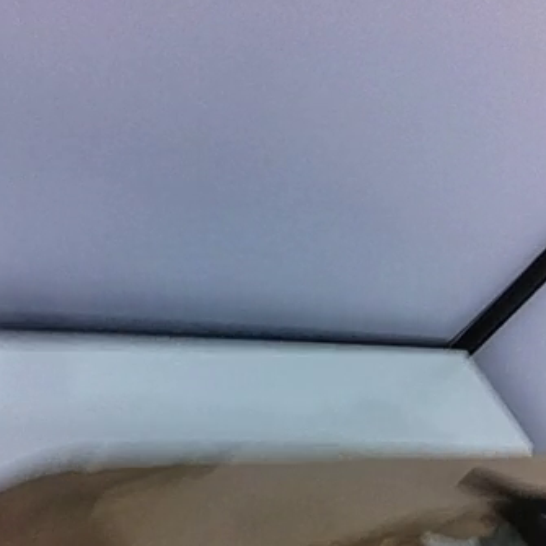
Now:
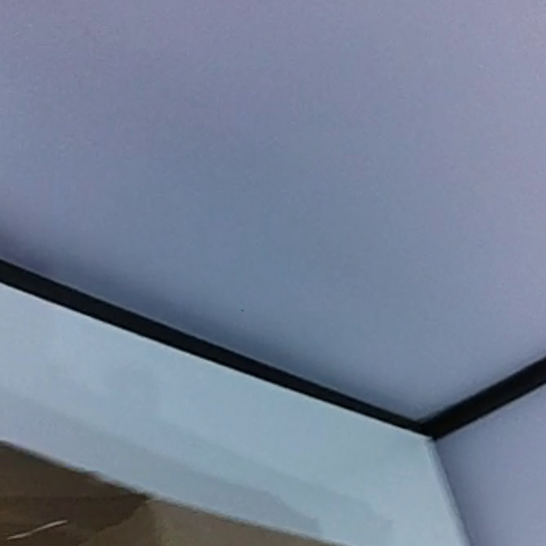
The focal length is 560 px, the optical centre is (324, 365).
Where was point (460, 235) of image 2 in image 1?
[425, 152]
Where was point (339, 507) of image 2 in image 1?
[394, 439]
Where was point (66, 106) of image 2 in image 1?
[23, 157]
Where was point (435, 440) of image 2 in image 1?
[472, 354]
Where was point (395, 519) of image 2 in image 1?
[451, 435]
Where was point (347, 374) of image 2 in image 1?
[366, 314]
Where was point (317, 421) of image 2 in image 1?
[349, 366]
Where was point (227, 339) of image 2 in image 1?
[242, 316]
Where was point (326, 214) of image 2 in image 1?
[293, 172]
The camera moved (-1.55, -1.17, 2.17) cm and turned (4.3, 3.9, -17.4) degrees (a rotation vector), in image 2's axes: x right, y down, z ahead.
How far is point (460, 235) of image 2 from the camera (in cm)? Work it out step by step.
Same point in image 1: (425, 152)
Lens distortion: too large to triangulate
Depth ≈ 52.2 cm
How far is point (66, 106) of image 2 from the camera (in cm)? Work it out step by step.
Same point in image 1: (23, 157)
Lens distortion: too large to triangulate
Depth ≈ 30.4 cm
